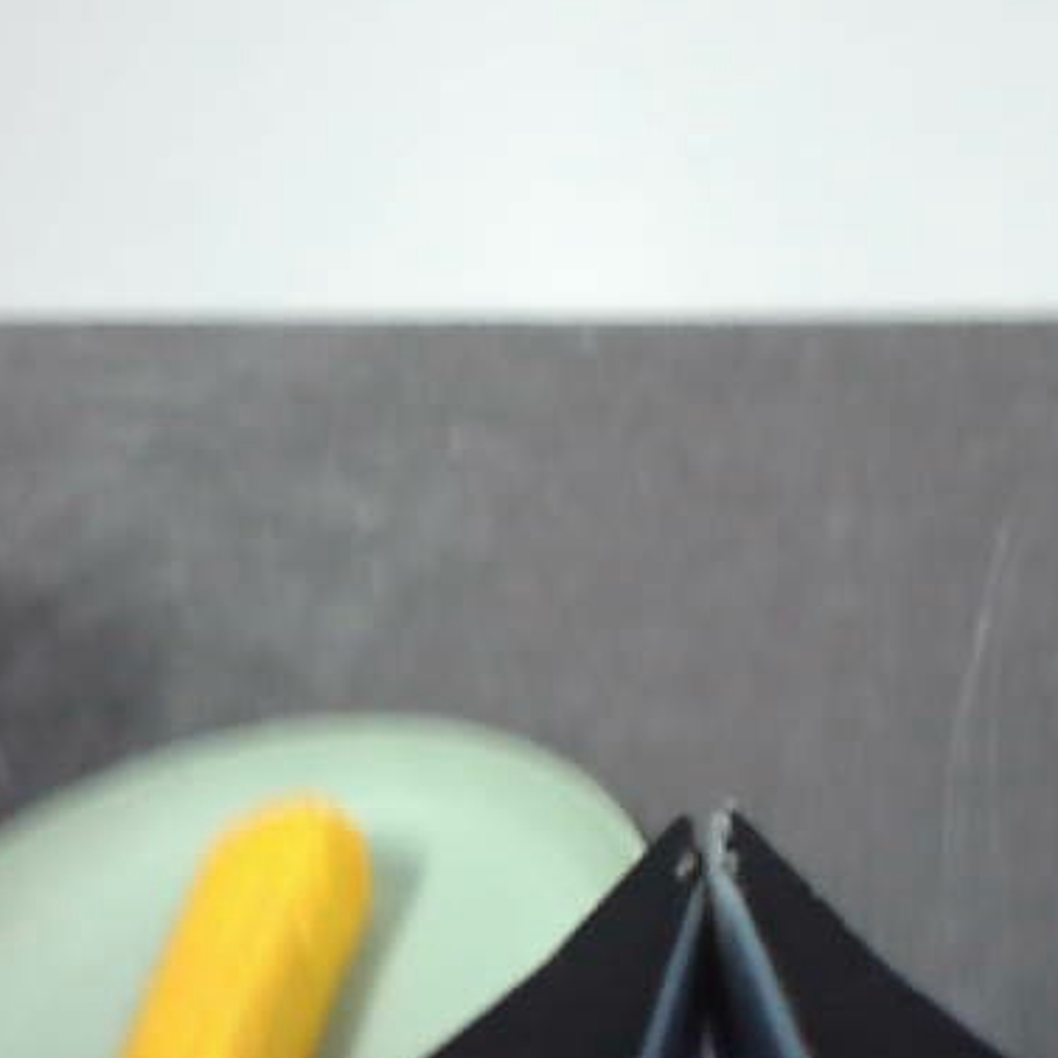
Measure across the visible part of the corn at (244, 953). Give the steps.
Actual size ≈ 4.1 cm
Edges: (175, 925), (334, 989)
Size in the image = √((334 - 175)² + (989 - 925)²) = 171 px
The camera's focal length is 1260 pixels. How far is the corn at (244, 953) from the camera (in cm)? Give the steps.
Distance = focal length · actual size / size in the image = 1260 · 4.1 / 171 = 30.2 cm
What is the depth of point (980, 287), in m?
0.764
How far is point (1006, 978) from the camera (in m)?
0.327
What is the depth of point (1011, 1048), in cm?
30.9
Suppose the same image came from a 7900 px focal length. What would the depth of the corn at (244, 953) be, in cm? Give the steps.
Distance = focal length · actual size / size in the image = 7900 · 4.1 / 171 = 189.4 cm
